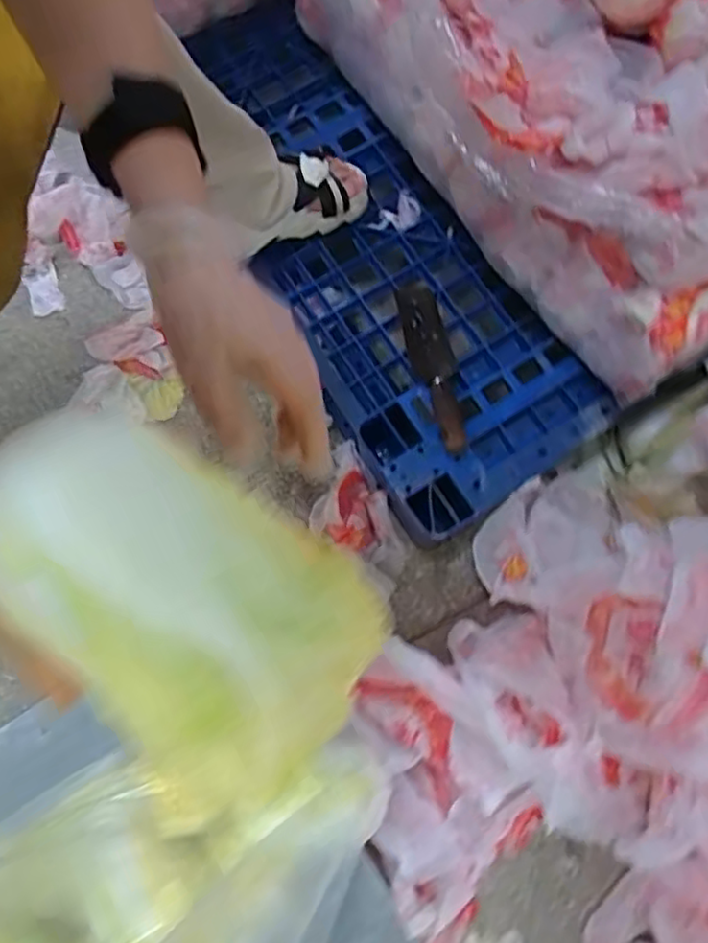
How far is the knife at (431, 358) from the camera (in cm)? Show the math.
Edge pixels: (408, 284), (463, 452)
Physical span parallel to the image plane ≈ 24.3 cm
Span in pixels = √((463 − 408)² + (452 − 284)²) = 177 px
Focal length ≈ 650 px
Depth = focal length × physical span ÷ span in pixels = 650 × 24.3 ÷ 177 = 89.2 cm
